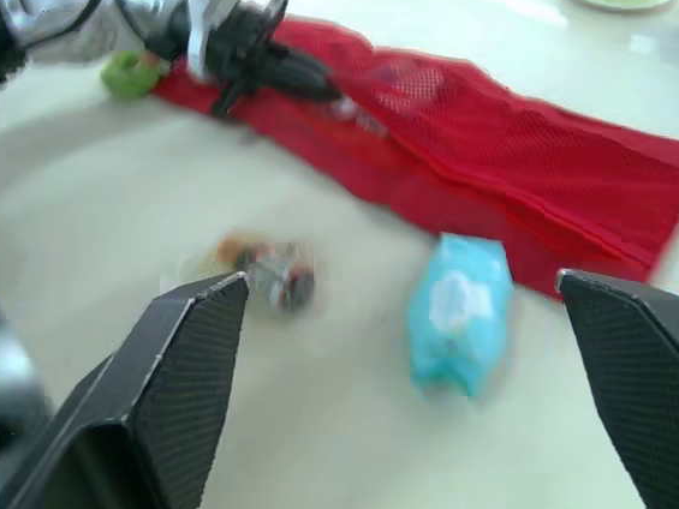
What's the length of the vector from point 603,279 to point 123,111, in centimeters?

approx. 43.7 centimeters

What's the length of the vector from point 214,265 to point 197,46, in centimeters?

approx. 17.6 centimeters

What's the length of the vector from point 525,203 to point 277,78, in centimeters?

approx. 21.3 centimeters

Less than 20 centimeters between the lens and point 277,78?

no

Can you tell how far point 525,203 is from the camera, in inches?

approx. 11.1 inches

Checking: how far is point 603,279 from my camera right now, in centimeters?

approx. 9.1 centimeters

